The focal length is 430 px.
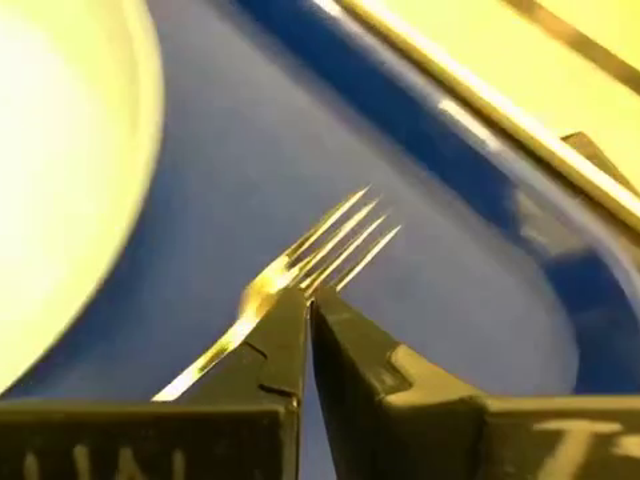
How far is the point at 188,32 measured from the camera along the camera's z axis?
0.198m

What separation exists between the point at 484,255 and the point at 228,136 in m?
0.121

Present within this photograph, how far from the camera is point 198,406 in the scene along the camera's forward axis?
35 millimetres

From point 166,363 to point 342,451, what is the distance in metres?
0.105

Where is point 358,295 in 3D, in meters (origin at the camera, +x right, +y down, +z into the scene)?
(0.015, 0.022, 0.178)

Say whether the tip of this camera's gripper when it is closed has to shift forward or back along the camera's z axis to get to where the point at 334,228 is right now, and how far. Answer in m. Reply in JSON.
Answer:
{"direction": "forward", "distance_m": 0.075}

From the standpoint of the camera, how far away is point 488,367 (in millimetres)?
173

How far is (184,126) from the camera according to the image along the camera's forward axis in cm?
18.7

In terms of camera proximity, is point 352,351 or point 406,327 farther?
point 406,327

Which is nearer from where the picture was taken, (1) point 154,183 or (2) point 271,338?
(2) point 271,338

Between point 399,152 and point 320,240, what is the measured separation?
0.056 meters

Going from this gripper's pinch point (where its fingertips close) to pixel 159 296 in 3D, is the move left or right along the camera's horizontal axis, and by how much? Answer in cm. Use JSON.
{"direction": "left", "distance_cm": 6.3}

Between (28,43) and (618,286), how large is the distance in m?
0.261

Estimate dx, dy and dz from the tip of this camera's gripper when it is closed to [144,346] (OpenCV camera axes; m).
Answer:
(-0.067, 0.023, 0.053)

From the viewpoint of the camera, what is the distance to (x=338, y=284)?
17.8 centimetres

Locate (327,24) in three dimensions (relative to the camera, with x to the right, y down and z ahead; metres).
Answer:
(0.003, -0.095, 0.193)

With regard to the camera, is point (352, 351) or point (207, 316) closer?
point (352, 351)

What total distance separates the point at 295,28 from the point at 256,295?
0.405ft

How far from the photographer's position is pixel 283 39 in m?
0.204

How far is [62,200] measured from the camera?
0.163 metres

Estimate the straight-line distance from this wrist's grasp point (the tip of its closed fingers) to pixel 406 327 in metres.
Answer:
0.075

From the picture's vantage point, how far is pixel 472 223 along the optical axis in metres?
0.198

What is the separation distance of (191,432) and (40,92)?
0.194m

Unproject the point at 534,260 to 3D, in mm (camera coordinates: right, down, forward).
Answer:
(91, 9, 197)

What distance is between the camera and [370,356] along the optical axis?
0.233 ft
